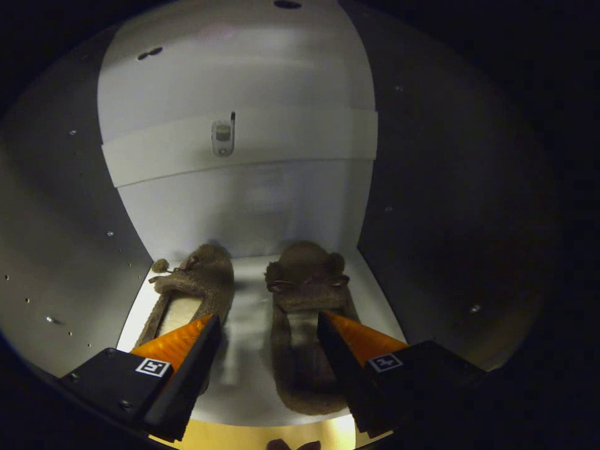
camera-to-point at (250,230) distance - 29.8 cm
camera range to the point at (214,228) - 28.6 cm
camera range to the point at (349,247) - 34.7 cm
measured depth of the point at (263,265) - 30.5 cm
